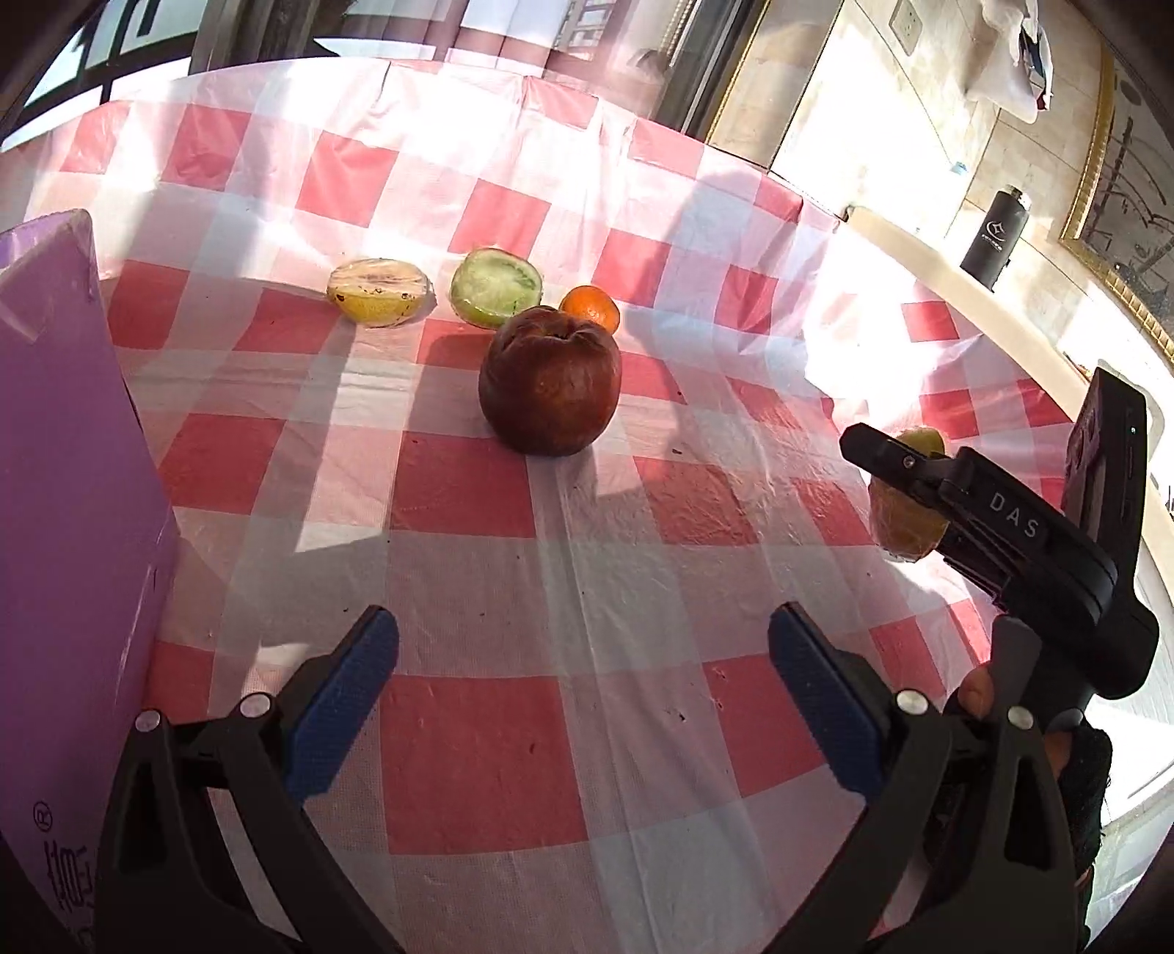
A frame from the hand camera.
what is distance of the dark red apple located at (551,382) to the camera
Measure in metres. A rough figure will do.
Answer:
0.18 m.
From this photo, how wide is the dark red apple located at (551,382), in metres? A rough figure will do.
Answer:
0.06 m.
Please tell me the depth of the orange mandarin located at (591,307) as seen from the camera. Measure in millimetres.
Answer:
282 mm.
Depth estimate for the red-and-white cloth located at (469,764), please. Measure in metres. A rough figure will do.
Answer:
0.11 m.
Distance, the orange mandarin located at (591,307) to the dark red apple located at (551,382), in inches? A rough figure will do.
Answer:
5 in.
